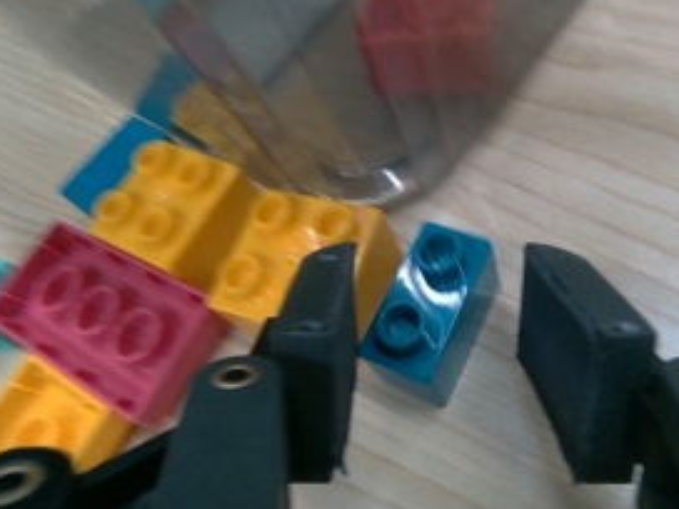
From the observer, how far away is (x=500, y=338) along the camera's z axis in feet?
0.376

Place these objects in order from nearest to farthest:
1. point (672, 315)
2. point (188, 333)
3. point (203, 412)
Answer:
1. point (203, 412)
2. point (672, 315)
3. point (188, 333)

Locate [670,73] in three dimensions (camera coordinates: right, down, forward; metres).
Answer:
(0.084, -0.046, 0.130)

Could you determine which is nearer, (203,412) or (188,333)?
(203,412)

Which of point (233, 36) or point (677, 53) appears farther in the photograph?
point (677, 53)

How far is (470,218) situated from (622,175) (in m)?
0.037

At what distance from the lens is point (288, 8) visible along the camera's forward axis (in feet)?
0.262

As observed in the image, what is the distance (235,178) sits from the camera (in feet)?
0.459

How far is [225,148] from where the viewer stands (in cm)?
13.5

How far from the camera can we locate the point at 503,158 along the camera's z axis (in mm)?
136

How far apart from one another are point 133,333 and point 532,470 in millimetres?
98

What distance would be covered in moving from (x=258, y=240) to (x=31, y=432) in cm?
7.0

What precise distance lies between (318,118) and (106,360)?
0.268 feet

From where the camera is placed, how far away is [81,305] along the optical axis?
14.5cm

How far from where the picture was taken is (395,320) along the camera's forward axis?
9.0cm

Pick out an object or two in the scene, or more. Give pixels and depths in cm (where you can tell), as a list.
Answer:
- orange brick [293,248]
- small dark teal brick [433,308]: 9.6 cm

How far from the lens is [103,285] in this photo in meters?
0.152

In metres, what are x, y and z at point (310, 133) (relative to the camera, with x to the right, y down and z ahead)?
(-0.005, -0.024, 0.108)
